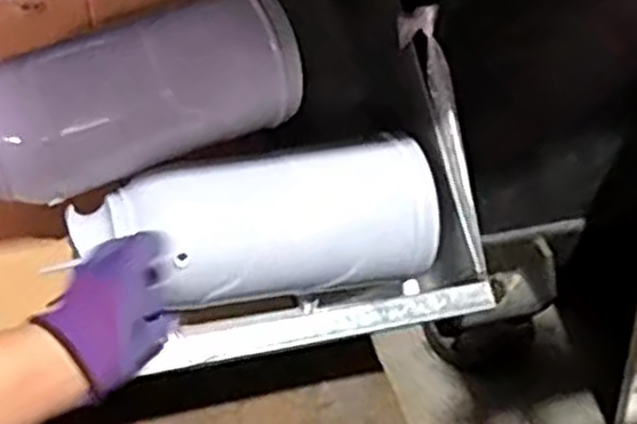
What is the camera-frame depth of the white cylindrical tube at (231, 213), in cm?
87.8
